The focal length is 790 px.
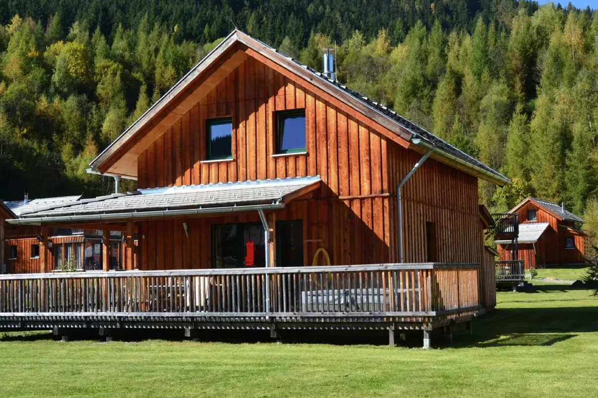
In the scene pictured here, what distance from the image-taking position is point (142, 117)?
21155mm

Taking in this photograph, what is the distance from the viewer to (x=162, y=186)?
22.0m

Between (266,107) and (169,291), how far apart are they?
18.9 feet

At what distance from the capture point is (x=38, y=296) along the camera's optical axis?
18.7 meters

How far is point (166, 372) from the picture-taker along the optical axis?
40.3 ft

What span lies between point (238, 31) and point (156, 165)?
14.9 feet

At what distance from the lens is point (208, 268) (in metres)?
20.7

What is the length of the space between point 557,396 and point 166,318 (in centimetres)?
986

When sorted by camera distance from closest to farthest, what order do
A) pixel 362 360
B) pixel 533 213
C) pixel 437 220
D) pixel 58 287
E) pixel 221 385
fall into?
1. pixel 221 385
2. pixel 362 360
3. pixel 58 287
4. pixel 437 220
5. pixel 533 213

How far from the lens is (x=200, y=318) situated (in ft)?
56.0

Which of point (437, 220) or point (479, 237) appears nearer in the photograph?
point (437, 220)

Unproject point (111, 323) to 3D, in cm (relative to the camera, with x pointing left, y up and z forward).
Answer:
(426, -284, 1802)

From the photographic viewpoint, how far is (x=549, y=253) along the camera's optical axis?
71.4 meters

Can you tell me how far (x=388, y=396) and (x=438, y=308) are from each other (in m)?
5.41

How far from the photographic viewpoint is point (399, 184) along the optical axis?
19.4 meters

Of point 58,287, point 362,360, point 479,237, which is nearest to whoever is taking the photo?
point 362,360

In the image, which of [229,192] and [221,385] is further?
[229,192]

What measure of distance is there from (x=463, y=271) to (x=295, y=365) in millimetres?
5716

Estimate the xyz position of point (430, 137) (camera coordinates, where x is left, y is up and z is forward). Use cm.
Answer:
(-398, 186, 2380)

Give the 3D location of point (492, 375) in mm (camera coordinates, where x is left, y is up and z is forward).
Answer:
(-2803, -2565, 11424)

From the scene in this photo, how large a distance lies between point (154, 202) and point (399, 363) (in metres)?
9.16

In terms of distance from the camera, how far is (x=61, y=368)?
13224 millimetres

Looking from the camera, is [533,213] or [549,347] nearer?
[549,347]
